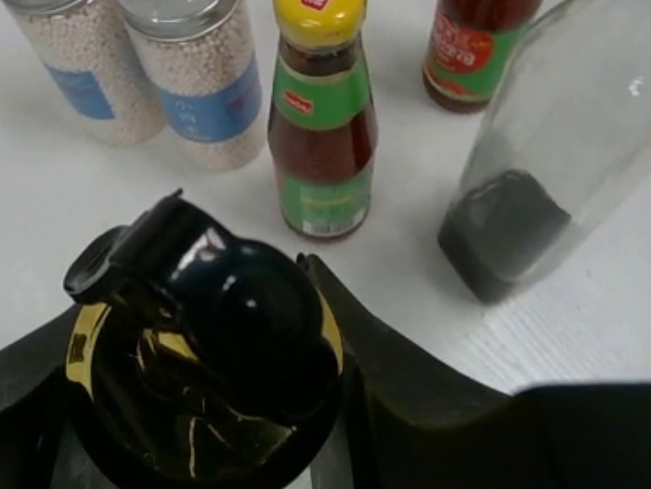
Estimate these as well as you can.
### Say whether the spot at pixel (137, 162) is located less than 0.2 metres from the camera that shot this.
No

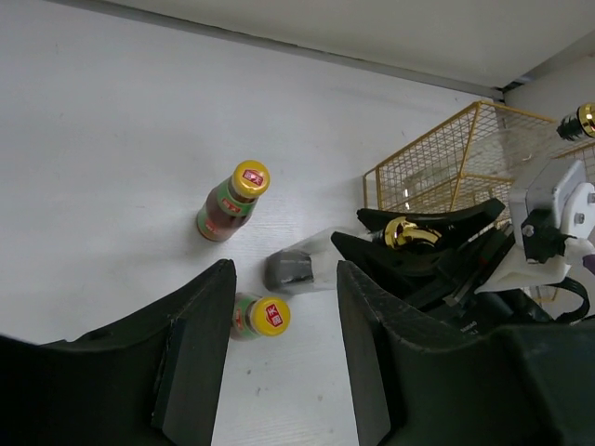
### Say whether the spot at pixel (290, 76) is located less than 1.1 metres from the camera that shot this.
Yes

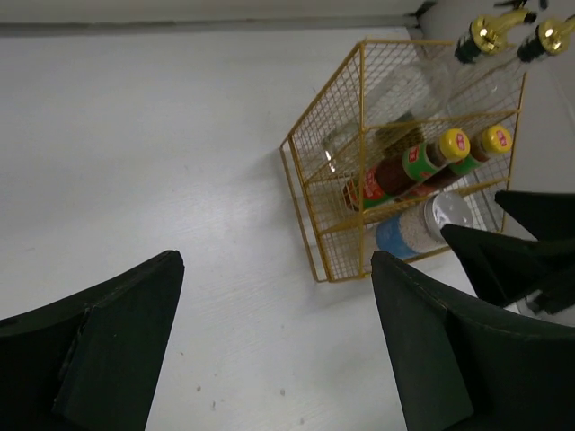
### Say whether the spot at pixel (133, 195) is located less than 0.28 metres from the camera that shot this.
No

